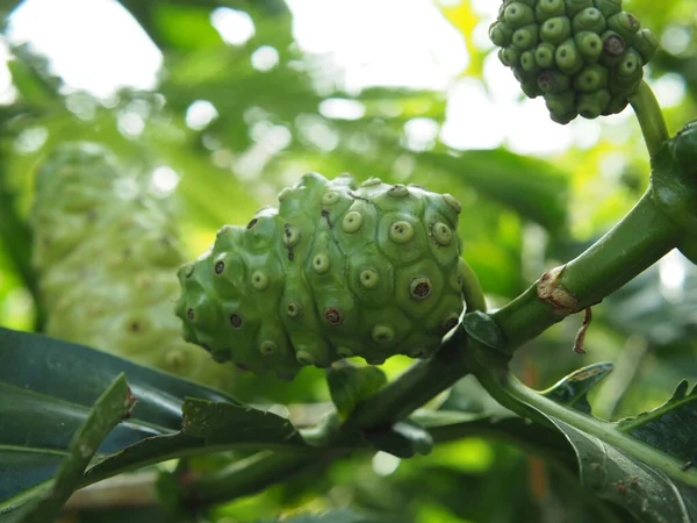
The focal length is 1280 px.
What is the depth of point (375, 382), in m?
0.36
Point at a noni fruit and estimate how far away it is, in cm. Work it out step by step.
Location: (328, 278)
Endpoints: (177, 313), (458, 248)
Size in the image = sqrt((458 - 177)**2 + (313 - 248)**2) = 288 px
Actual size ~ 7.5 cm
Depth = focal length * actual size / size in the image = 1280 * 7.5 / 288 = 33.3 cm
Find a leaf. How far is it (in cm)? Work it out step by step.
Location: (205, 436)
Endpoints: (86, 473), (288, 422)
Size in the image = sqrt((288 - 86)**2 + (473 - 422)**2) = 208 px
Actual size ~ 5.5 cm
Depth = focal length * actual size / size in the image = 1280 * 5.5 / 208 = 33.8 cm
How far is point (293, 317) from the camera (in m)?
0.33
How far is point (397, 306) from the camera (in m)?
0.33
